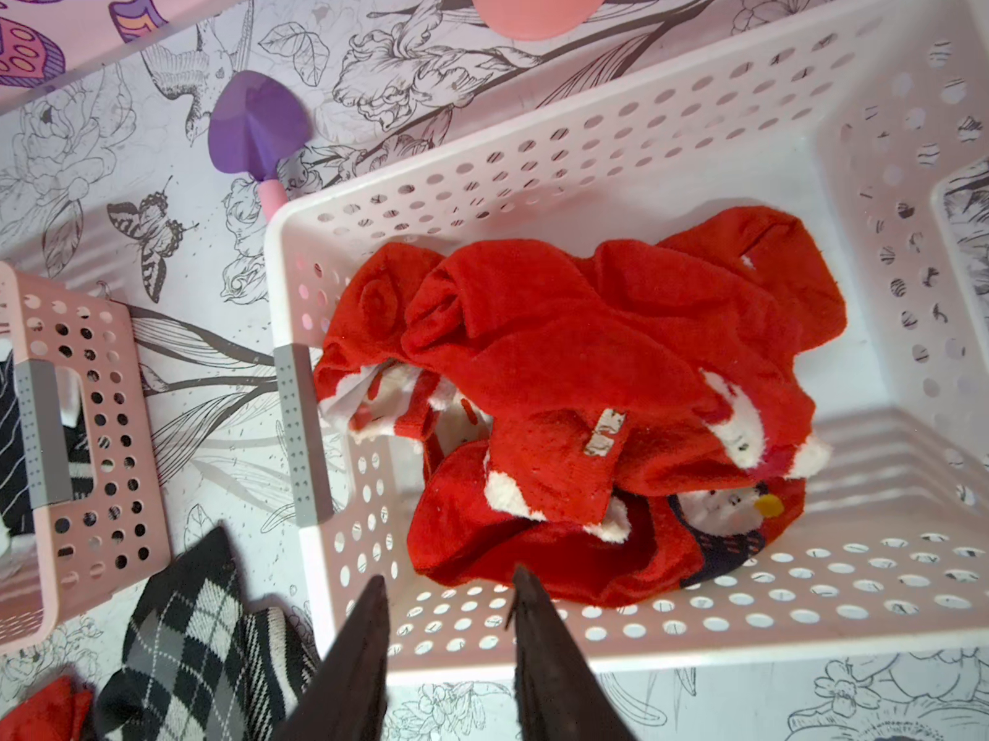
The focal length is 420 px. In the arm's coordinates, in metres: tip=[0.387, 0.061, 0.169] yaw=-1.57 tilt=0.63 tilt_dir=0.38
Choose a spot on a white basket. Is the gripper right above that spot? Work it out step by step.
White basket: at (638, 153)
Going straight down, the gripper lands at: (509, 508)
Offset right in the image ≈ 0.065 m
Offset up in the image ≈ 0.166 m
Image right, in the arm's axes = (cos(yaw), sin(yaw)) = (cos(-1.57), sin(-1.57)) = (0.001, -1.000)
Image up, in the arm's axes = (-sin(yaw), cos(yaw)) = (1.000, 0.001)
Move = offset right · image right + offset up · image up = 0.065 · (0.001, -1.000) + 0.166 · (1.000, 0.001) = (0.166, -0.065) m
New position = tip + move = (0.387, 0.061) + (0.166, -0.065) = (0.553, -0.004) m
Length of the move = √(0.166² + (-0.065)²) = 0.178 m
Lined up (within 0.02 m)? 0.178 ≥ 0.02, so no
